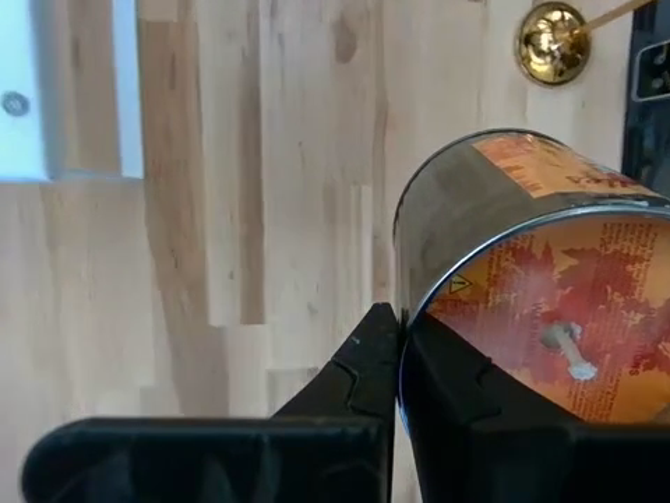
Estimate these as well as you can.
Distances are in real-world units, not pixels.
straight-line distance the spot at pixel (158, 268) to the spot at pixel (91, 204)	0.066m
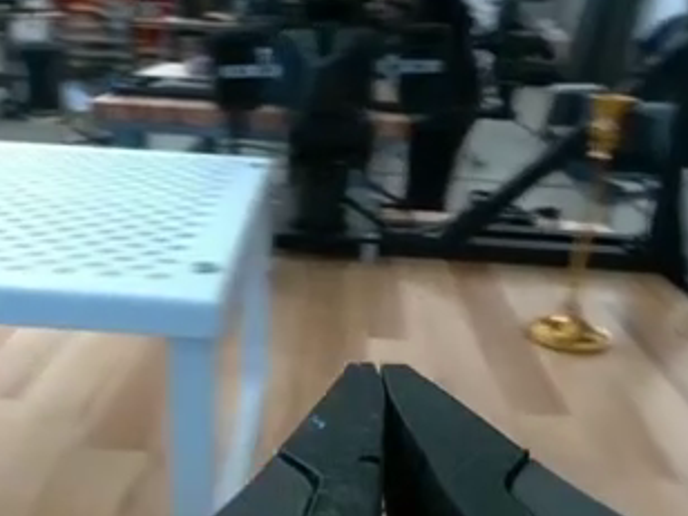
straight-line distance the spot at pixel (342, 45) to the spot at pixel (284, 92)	0.056m
